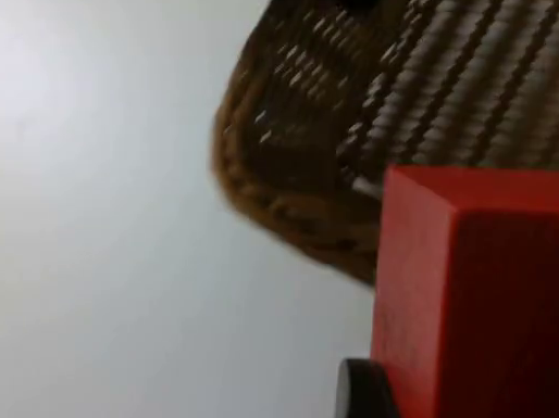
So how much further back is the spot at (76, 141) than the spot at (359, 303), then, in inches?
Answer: Roughly 2.1 inches.
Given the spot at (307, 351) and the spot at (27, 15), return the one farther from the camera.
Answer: The spot at (27, 15).
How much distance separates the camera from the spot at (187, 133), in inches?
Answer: Roughly 15.1 inches.
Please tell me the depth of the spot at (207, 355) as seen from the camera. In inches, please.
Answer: Roughly 13.5 inches.
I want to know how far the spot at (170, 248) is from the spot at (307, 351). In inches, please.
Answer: Roughly 3.7 inches.
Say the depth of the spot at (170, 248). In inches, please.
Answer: Roughly 14.3 inches.
